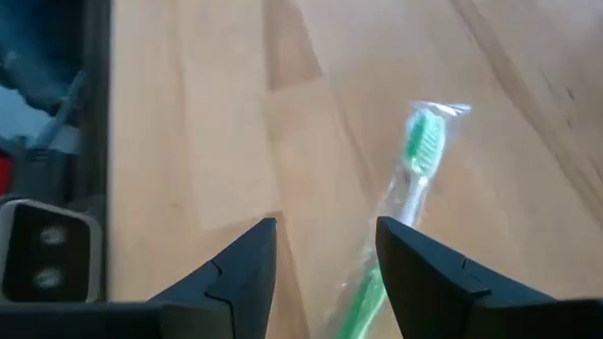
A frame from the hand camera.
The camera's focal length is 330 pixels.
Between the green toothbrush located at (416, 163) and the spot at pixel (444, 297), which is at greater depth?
The more distant is the green toothbrush located at (416, 163).
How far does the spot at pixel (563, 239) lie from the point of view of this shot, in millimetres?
Its depth is about 132 mm.
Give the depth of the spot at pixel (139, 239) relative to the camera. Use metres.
Roughly 0.170 m from the viewpoint.
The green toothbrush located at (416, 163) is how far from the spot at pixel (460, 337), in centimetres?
Somewhere around 10.0 cm.
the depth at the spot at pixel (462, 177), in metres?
0.150 m.
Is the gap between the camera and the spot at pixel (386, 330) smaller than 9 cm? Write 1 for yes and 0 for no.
0
